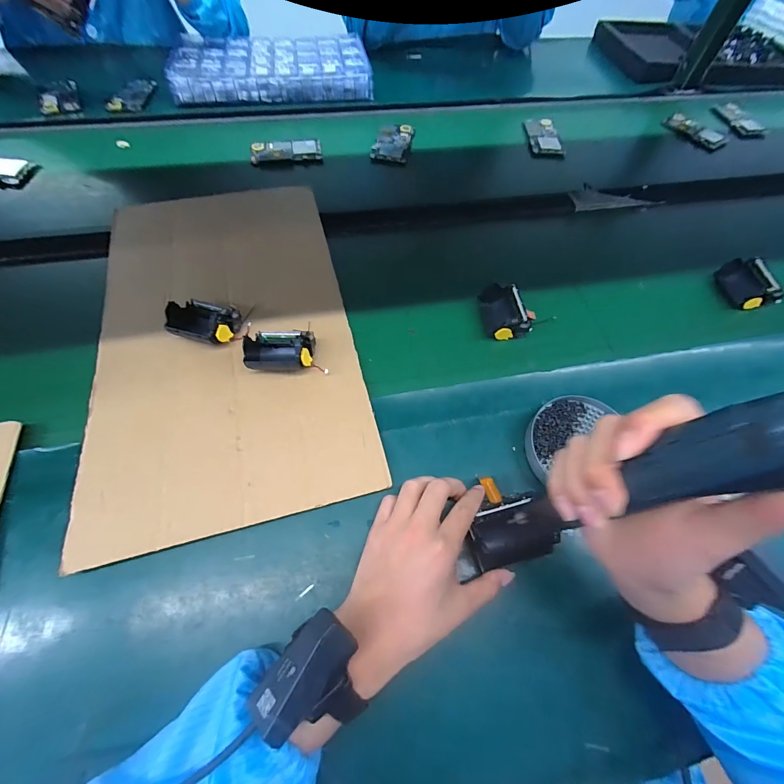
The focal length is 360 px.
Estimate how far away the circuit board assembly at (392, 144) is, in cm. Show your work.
Edges: (371, 145), (411, 145)
Real span ≈ 7.5 cm
Span in pixels = 411 - 371 = 40 px
Distance from the camera = focal length · real span / span in pixels = 360 · 7.5 / 40 = 67.5 cm
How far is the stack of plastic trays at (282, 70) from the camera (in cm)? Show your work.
Edges: (164, 74), (371, 69)
Real span ≈ 43.1 cm
Span in pixels = √((371 - 164)² + (74 - 69)²) = 207 px
Distance from the camera = focal length · real span / span in pixels = 360 · 43.1 / 207 = 75.0 cm
